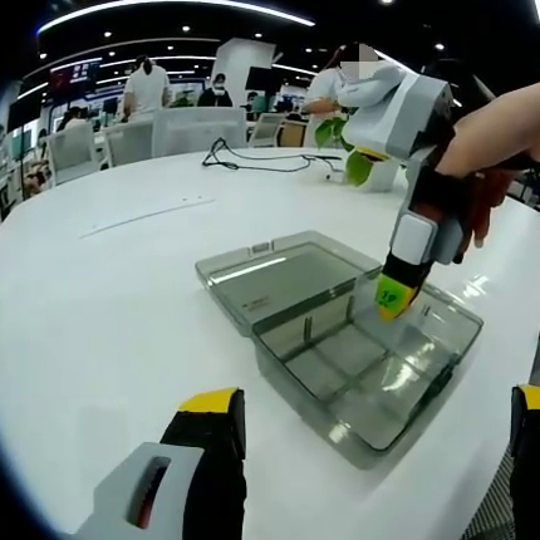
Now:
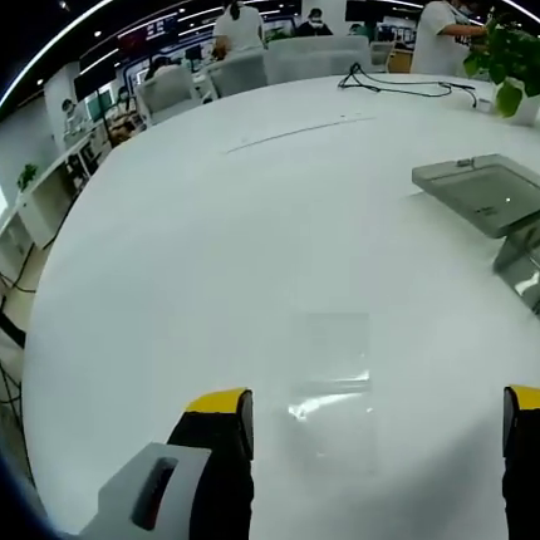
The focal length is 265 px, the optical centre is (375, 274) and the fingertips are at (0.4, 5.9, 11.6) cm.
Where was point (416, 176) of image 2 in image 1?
[198, 271]
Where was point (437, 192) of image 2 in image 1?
[213, 288]
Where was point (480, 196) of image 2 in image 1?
[260, 286]
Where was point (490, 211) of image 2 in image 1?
[261, 303]
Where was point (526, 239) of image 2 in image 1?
[306, 330]
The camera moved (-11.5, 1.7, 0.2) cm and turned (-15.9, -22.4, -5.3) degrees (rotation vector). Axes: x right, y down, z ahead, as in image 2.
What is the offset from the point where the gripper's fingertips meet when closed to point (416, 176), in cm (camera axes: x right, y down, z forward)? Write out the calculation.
Match in image 1: (198, 271)
Lens distortion: too large to triangulate
Depth ≈ 24.7 cm
Right of the camera ≈ 4.0 cm
Down from the camera ≈ -9.7 cm
From the fingertips = (right, down, depth) − fingertips = (4.0, -9.7, 24.7) − (0.4, 5.9, 11.6) = (3.6, -15.6, 13.1) cm
If I closed now, would that point be between the fingertips? no
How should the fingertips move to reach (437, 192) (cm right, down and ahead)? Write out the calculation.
Match in image 1: (213, 288)
Lens distortion: too large to triangulate
Depth ≈ 23.4 cm
Right of the camera ≈ 5.8 cm
Down from the camera ≈ -7.6 cm
From the fingertips = (right, down, depth) − fingertips = (5.8, -7.6, 23.4) − (0.4, 5.9, 11.6) = (5.4, -13.5, 11.8) cm
If I closed now, would that point be between the fingertips? no
